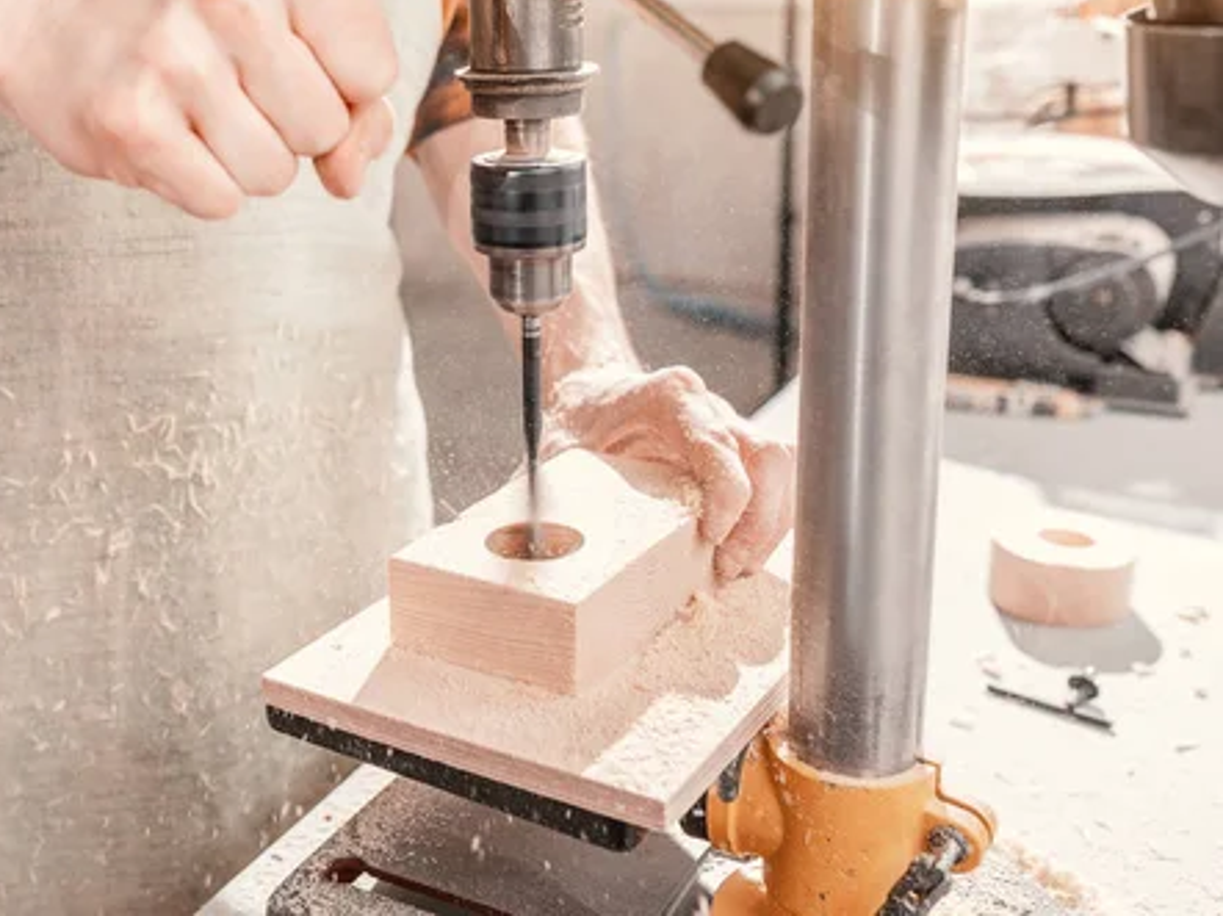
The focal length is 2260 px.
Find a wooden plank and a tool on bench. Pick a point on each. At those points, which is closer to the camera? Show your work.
Wooden plank: at (568, 734), depth ≈ 101.2 cm
Tool on bench: at (1063, 707), depth ≈ 130.6 cm
Comparison: 101.2 < 130.6
Closer to the camera: wooden plank
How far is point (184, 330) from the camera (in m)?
1.296
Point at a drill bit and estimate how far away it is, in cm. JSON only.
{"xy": [532, 419], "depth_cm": 107.7}
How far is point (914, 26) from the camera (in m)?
0.914
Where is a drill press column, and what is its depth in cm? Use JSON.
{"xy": [872, 366], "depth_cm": 94.4}
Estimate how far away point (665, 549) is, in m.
1.096
